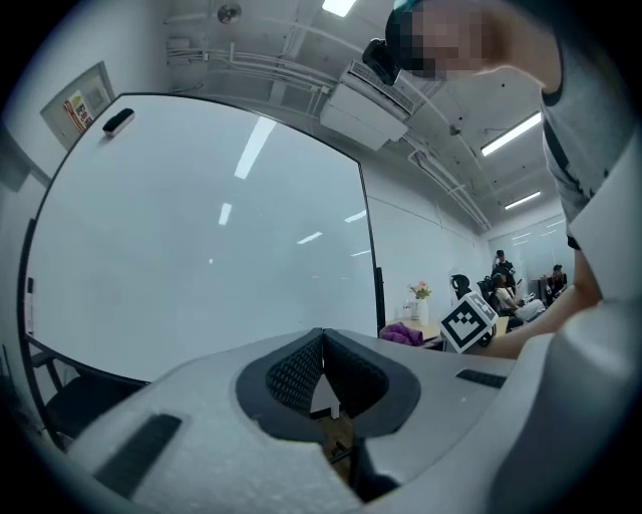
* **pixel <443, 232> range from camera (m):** 2.32
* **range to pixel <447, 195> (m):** 2.90
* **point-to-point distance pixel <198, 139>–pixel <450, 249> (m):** 3.44
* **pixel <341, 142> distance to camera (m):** 1.73
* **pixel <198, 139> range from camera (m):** 0.31
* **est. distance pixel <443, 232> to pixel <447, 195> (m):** 1.46
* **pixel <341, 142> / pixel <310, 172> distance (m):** 1.75
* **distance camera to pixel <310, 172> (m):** 0.52
